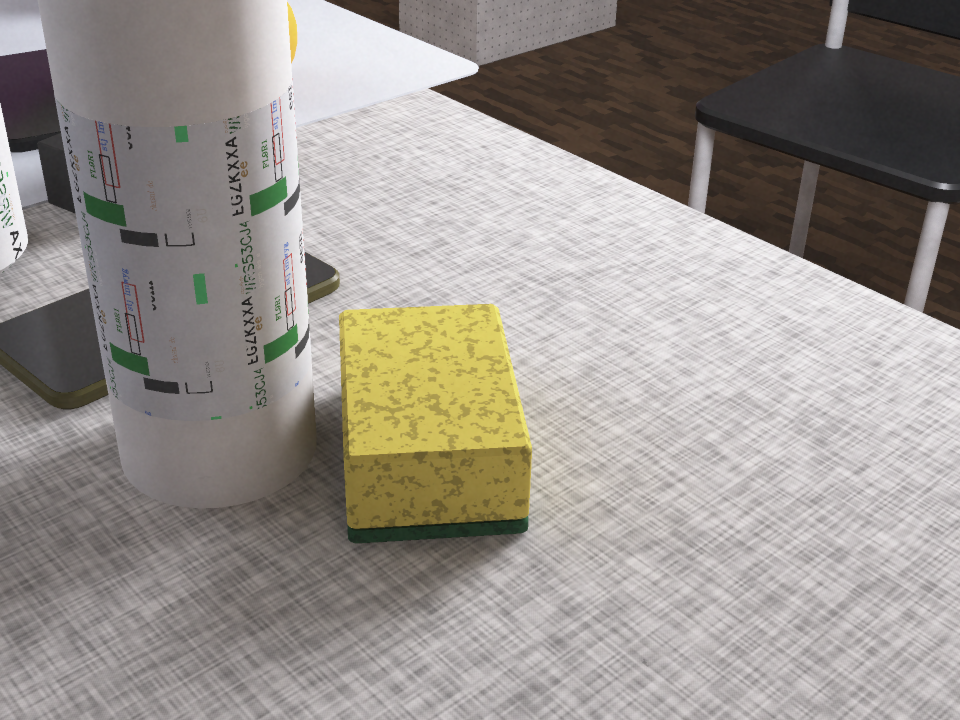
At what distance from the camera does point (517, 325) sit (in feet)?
1.863

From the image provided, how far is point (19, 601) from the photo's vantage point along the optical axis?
41.6cm

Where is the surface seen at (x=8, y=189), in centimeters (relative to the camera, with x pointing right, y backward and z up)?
(-22.1, -58.2, 8.0)

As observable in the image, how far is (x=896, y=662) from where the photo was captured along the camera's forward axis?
400mm

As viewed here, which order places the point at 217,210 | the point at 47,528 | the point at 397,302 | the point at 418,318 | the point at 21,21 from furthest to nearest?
the point at 21,21, the point at 397,302, the point at 418,318, the point at 47,528, the point at 217,210

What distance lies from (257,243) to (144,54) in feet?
0.241

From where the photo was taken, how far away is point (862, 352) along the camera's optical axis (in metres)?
0.554

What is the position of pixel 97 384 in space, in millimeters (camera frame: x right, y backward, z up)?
(-157, -509, -10)

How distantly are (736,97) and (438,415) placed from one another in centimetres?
159.3

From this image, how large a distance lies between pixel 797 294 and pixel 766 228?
202.3 centimetres

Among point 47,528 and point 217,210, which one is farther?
point 47,528

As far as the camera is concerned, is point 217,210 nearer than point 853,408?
Yes

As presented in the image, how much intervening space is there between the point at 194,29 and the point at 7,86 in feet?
1.546

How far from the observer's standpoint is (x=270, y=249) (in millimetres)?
415

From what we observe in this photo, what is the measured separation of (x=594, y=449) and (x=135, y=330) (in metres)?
0.183

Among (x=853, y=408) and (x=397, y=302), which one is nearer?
(x=853, y=408)

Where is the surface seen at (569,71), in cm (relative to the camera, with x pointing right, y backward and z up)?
(23.8, -329.7, 76.8)

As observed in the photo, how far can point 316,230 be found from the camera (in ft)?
2.108

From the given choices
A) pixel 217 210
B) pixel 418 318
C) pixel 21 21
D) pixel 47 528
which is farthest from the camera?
pixel 21 21

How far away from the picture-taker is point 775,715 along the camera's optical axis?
38.1 cm

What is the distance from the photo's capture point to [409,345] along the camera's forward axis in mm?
480

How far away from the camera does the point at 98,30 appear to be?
0.360m

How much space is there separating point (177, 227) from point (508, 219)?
0.288 metres
